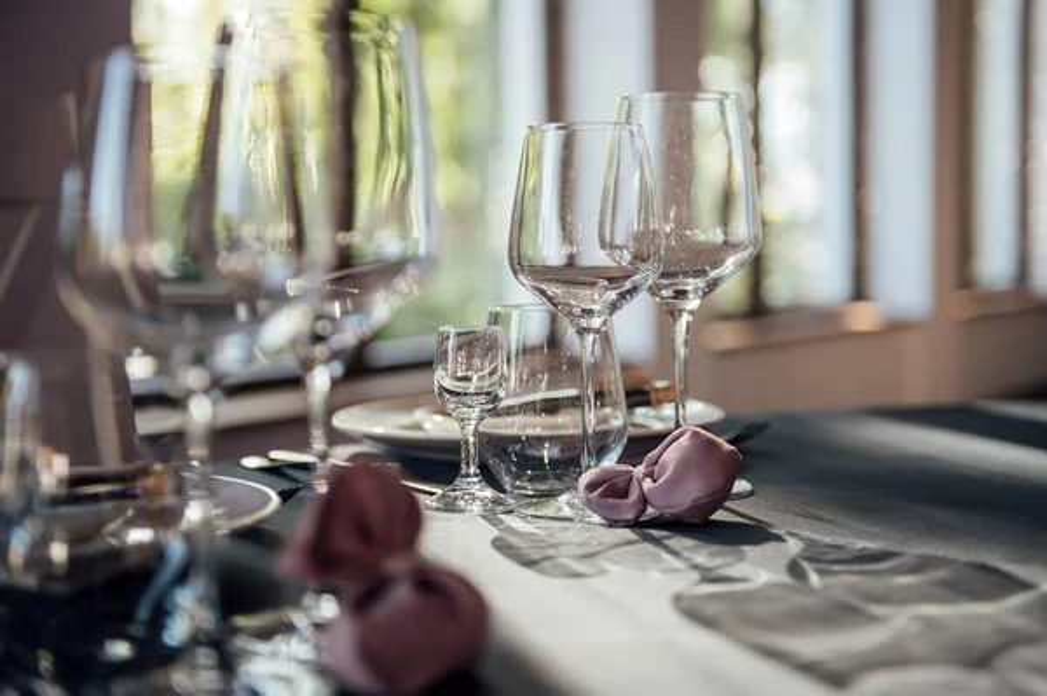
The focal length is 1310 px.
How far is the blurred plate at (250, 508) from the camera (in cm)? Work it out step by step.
Opposite edges: (213, 502), (280, 502)
Real size ≈ 4.1 cm
Size in the image = 280 − 213 = 67 px
Depth = focal length × real size / size in the image = 1310 × 4.1 / 67 = 80.2 cm
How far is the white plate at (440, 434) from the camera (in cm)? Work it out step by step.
Opposite edges: (331, 417), (715, 424)
Real size ≈ 31.2 cm
Size in the image = √((715 − 331)² + (424 − 417)²) = 384 px
Depth = focal length × real size / size in the image = 1310 × 31.2 / 384 = 106.4 cm
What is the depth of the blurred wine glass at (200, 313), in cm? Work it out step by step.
Opposite edges: (139, 56), (236, 695)
Real size ≈ 26.0 cm
Size in the image = √((236 − 139)² + (695 − 56)²) = 646 px
Depth = focal length × real size / size in the image = 1310 × 26.0 / 646 = 52.7 cm
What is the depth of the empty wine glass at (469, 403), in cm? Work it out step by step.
Opposite edges: (470, 327), (469, 512)
Real size ≈ 12.0 cm
Size in the image = √((470 − 469)² + (512 − 327)²) = 185 px
Depth = focal length × real size / size in the image = 1310 × 12.0 / 185 = 85.0 cm
